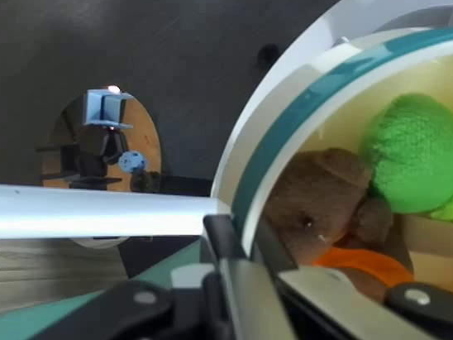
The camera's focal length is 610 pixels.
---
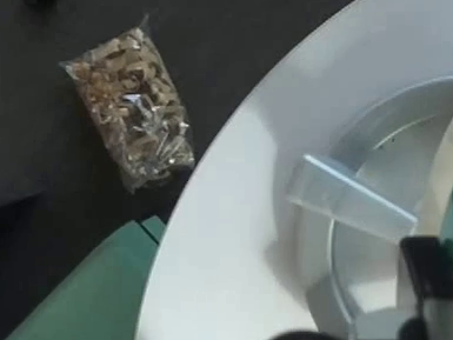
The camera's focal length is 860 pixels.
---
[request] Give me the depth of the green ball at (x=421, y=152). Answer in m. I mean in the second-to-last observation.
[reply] Looks like 0.18 m.
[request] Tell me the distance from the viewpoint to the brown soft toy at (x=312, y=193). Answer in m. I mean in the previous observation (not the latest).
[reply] Approximately 0.18 m.
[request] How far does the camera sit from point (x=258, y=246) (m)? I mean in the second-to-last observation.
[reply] Close to 0.15 m.
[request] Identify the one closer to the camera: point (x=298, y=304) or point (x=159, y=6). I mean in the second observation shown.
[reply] Point (x=298, y=304).
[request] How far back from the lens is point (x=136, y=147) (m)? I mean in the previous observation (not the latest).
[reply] Estimated at 1.64 m.
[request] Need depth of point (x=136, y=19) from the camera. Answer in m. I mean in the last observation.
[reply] 1.61 m.
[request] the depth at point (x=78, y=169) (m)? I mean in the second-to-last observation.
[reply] The camera is 1.68 m from point (x=78, y=169).
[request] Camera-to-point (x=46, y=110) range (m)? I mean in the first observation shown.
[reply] Somewhere near 2.34 m.
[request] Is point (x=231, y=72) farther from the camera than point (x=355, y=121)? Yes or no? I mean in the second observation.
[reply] Yes
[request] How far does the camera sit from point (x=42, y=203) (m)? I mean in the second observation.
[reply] It's roughly 1.72 m from the lens.
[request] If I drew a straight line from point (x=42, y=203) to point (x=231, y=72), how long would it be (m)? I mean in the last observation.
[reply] Roughly 0.47 m in a straight line.
